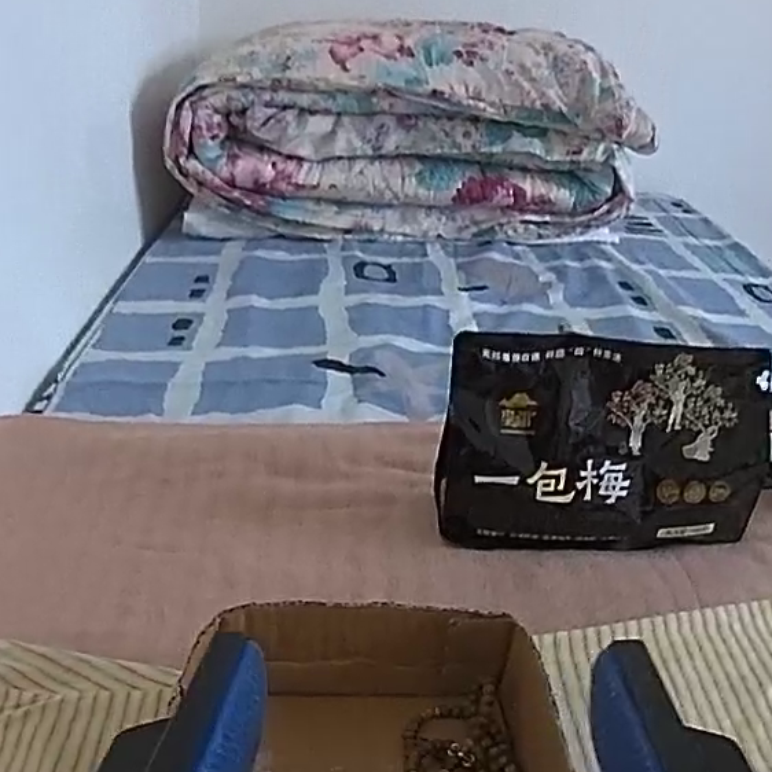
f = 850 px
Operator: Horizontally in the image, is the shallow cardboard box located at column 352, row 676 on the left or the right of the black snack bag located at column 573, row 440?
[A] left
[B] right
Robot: [A] left
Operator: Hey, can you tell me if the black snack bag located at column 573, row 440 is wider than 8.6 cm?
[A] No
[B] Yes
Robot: [B] Yes
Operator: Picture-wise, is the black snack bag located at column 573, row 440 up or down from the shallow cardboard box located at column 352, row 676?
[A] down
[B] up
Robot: [B] up
